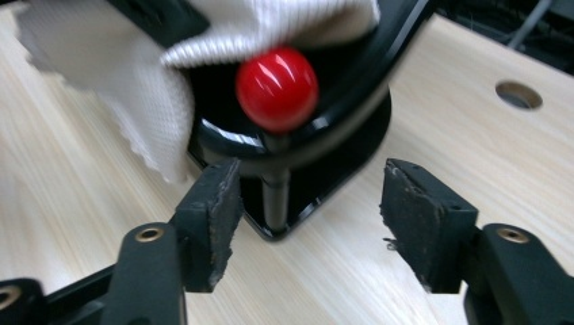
Q: What is the depth value of the cloth?
A: Somewhere near 14.3 centimetres.
Q: what is distance between the cloth near x=83, y=41 and the red ball near x=275, y=81
A: My estimate is 10.6 centimetres.
Q: Give your best guess for how wide the red ball is.
A: roughly 3.2 centimetres
